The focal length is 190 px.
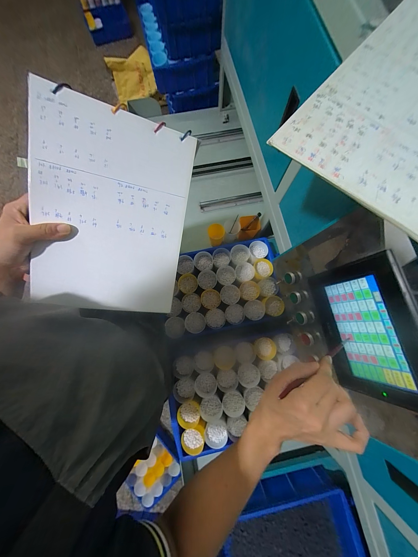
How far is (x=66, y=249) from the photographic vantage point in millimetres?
277

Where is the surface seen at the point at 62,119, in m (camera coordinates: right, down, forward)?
(-0.184, -0.200, 0.235)

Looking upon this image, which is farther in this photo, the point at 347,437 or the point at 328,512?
the point at 328,512

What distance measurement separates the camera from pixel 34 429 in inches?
5.97

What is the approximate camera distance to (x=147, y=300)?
0.327 m

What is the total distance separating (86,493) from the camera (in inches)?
5.77

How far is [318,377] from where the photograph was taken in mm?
240

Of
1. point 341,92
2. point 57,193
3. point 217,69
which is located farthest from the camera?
point 217,69

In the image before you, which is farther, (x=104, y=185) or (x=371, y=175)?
(x=104, y=185)

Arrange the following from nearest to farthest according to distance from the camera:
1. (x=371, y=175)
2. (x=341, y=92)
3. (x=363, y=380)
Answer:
(x=371, y=175), (x=341, y=92), (x=363, y=380)

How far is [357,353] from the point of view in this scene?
0.974ft

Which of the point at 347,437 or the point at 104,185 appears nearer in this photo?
the point at 347,437

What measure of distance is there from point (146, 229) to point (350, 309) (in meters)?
0.352

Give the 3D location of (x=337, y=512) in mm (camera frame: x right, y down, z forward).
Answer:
(365, 668, 531)

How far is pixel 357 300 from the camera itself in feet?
0.935

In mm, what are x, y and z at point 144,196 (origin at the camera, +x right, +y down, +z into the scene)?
(-99, -127, 288)

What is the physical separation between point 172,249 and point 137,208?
0.082 m

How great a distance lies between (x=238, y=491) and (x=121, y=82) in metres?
2.297

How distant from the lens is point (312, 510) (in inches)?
20.92

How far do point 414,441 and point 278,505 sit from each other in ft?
1.456

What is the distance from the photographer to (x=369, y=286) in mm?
265

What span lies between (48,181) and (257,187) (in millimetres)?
748

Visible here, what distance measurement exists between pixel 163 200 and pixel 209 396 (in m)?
0.528
